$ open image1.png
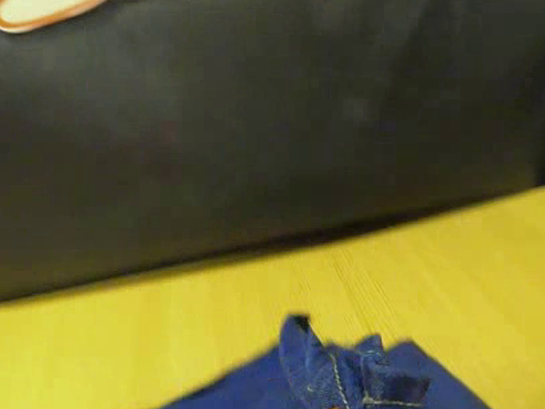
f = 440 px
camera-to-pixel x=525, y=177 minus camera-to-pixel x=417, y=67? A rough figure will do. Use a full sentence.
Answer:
The additional distance from the camera to pixel x=525, y=177, beyond pixel x=417, y=67, is 99 millimeters.
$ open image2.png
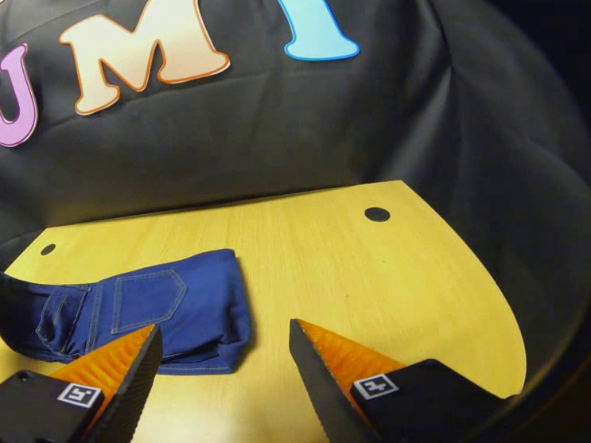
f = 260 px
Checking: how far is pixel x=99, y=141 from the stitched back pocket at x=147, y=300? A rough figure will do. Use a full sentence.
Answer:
The distance from pixel x=99, y=141 to the stitched back pocket at x=147, y=300 is 419 millimeters.
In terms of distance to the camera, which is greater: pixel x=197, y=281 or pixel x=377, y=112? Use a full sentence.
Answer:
Of pixel x=197, y=281 and pixel x=377, y=112, the one with the larger depth is pixel x=377, y=112.
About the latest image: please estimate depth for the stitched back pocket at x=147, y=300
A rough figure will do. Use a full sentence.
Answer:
From the lens, the stitched back pocket at x=147, y=300 is about 349 millimeters away.
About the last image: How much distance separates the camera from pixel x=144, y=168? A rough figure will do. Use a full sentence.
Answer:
Along the camera's viewing axis, pixel x=144, y=168 is 509 millimeters out.
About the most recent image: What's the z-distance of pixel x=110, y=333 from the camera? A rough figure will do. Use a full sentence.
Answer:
Pixel x=110, y=333 sits 279 millimeters from the camera.
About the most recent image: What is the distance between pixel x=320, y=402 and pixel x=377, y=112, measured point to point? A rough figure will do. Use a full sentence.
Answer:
Pixel x=320, y=402 and pixel x=377, y=112 are 624 millimeters apart.
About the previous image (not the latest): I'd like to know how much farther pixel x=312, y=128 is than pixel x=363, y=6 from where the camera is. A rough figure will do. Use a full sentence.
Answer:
Pixel x=312, y=128 sits deeper in the scene than pixel x=363, y=6, by 55 millimeters.
